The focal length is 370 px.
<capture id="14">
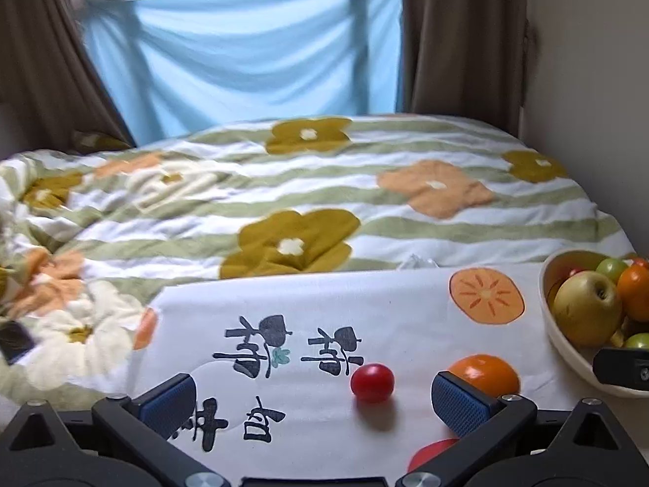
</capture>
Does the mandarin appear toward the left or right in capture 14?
right

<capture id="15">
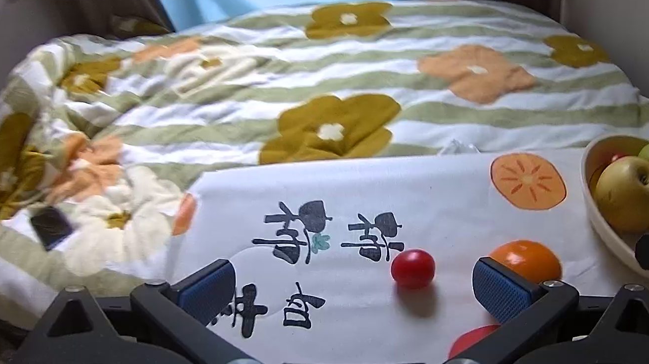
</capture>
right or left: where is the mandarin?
right

